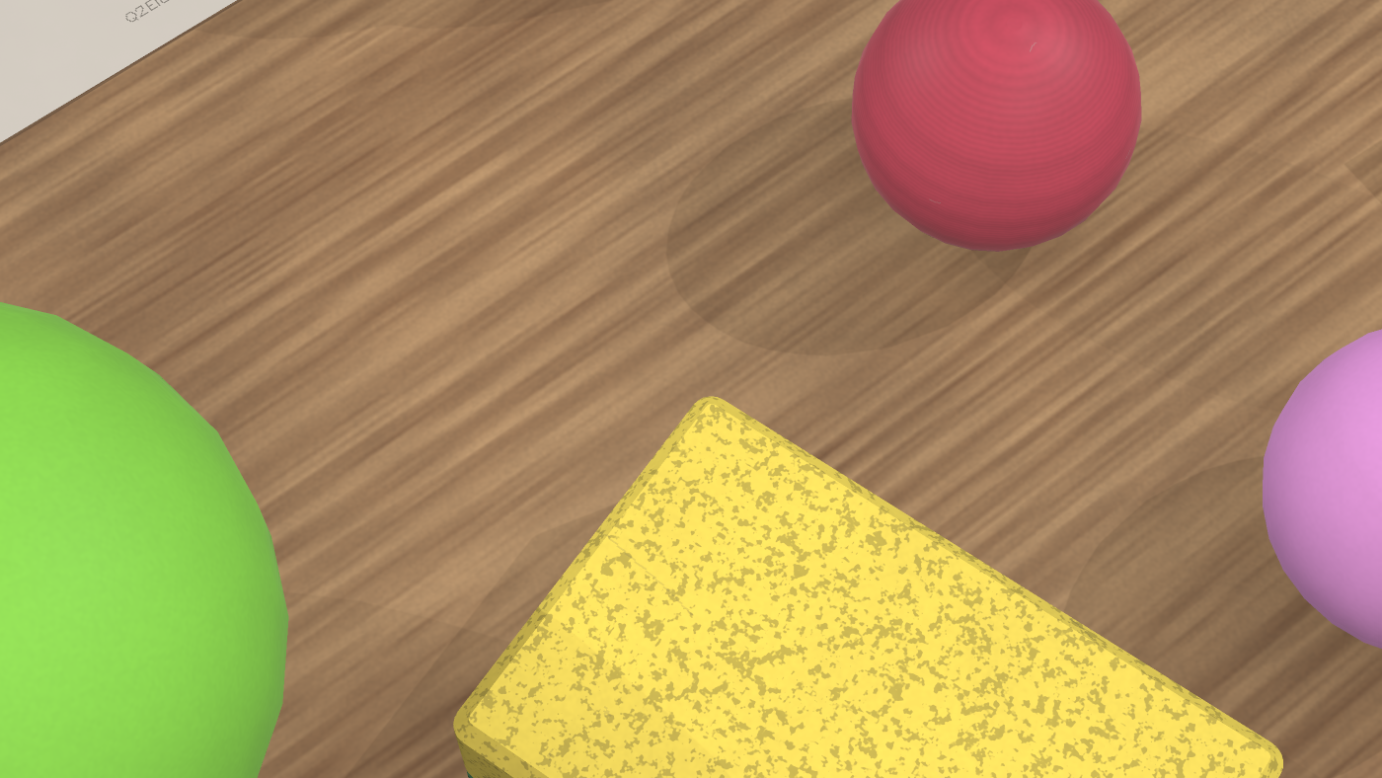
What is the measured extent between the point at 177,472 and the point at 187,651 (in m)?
0.020

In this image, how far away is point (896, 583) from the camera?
27.7 centimetres

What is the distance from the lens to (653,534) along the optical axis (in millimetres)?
280

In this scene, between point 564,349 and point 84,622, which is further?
point 564,349

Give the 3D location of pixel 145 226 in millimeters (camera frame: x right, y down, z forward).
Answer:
(-79, -24, 327)

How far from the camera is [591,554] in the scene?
0.915ft

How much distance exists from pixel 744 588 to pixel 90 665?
0.082m

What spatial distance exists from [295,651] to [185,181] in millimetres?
75

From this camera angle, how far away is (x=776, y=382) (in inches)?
12.48

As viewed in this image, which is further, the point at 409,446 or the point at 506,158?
the point at 506,158

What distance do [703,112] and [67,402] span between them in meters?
0.125

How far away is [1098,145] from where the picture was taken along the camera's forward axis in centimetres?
29.9

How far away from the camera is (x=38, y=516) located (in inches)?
9.10

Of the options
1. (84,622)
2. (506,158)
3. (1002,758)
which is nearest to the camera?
(84,622)

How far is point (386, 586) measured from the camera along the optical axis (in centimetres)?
30.3

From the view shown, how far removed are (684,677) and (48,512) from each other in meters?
0.079

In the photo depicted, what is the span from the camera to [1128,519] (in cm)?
30.8

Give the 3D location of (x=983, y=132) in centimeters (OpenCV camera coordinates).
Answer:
(3.8, -3.3, 29.4)

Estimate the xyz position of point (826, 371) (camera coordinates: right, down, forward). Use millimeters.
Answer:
(19, -2, 318)

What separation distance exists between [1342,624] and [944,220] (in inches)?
2.91

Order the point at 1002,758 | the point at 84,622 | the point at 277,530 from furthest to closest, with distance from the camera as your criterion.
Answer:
the point at 277,530 > the point at 1002,758 > the point at 84,622

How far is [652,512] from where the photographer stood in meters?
0.281
